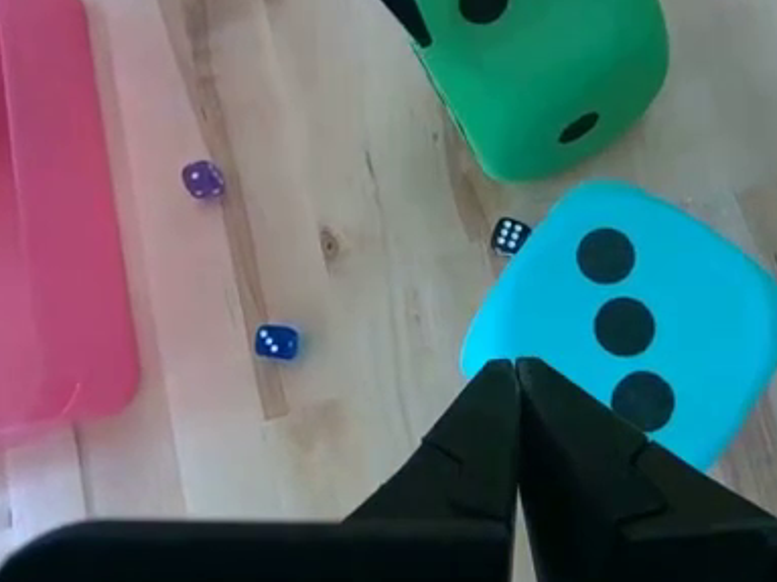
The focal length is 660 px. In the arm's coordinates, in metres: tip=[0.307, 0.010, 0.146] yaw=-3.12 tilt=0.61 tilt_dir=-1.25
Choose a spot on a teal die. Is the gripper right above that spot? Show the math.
Teal die: at (633, 321)
Spot straight below the gripper: (564, 403)
Gap right in the picture ≈ 0.023 m
Gap up in the picture ≈ 0.021 m
Picture right, in the arm's axes = (cos(yaw), sin(yaw)) = (cos(-3.12), sin(-3.12)) = (-1.000, -0.022)
Picture up, in the arm's axes = (-sin(yaw), cos(yaw)) = (0.022, -1.000)
Move = gap right × picture right + gap up × picture up = 0.023 × (-1.000, -0.022) + 0.021 × (0.022, -1.000) = (-0.023, -0.022) m
New position = tip + move = (0.307, 0.010) + (-0.023, -0.022) = (0.284, -0.012) m
Distance to move = √((-0.023)² + (-0.022)²) = 0.032 m
Lined up (within 0.02 m)? 0.032 ≥ 0.02, so no
